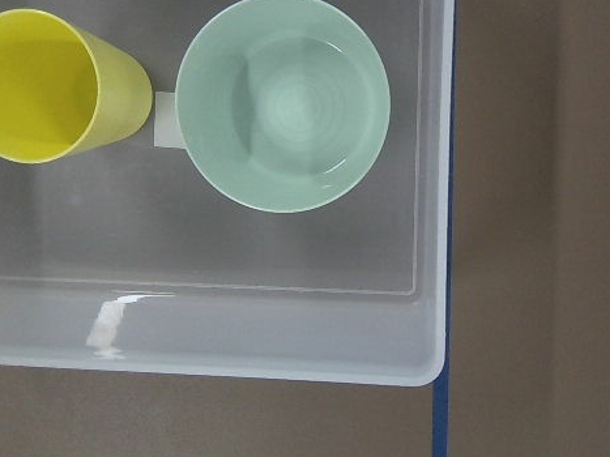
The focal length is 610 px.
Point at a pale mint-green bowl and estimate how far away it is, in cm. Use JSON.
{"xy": [285, 103], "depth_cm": 38.2}
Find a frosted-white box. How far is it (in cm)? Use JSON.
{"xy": [440, 196], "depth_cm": 28.3}
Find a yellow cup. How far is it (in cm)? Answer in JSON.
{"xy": [43, 84], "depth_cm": 35.9}
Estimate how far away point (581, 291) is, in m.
0.38
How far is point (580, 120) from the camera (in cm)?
37.3
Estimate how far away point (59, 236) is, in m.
0.40
